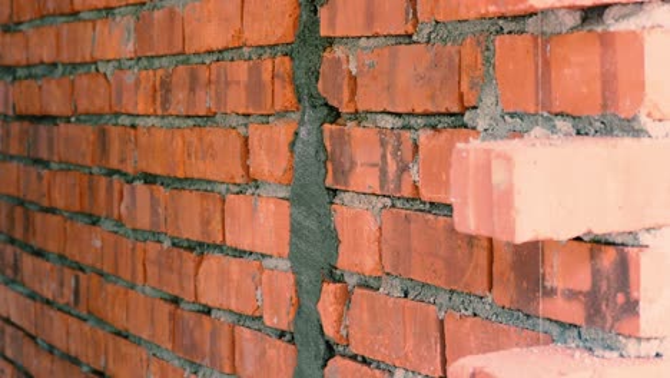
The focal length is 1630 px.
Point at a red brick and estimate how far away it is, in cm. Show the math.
Location: (435, 252)
Opposite edges: (382, 229), (490, 275)
Size in the image = √((490 − 382)² + (275 − 229)²) = 117 px
Actual size ≈ 11.5 cm
Depth = focal length × actual size ÷ size in the image = 1630 × 11.5 ÷ 117 = 160.2 cm
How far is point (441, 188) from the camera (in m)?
1.59
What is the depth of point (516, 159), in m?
1.31
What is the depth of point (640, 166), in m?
1.39
